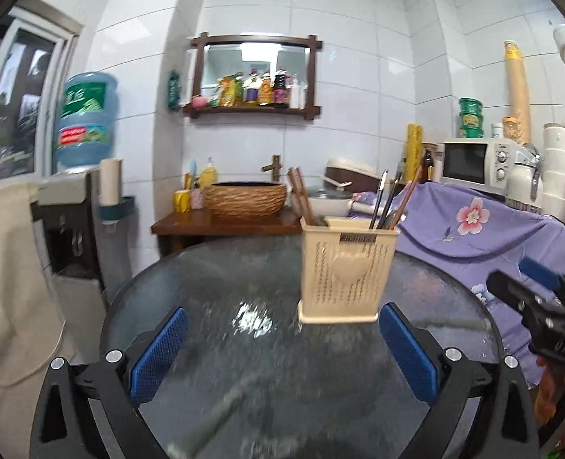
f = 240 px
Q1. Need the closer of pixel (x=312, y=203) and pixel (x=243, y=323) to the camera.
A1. pixel (x=243, y=323)

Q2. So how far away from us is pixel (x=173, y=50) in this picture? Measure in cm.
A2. 83

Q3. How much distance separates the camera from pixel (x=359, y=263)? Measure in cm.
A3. 32

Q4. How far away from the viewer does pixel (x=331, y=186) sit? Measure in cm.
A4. 111

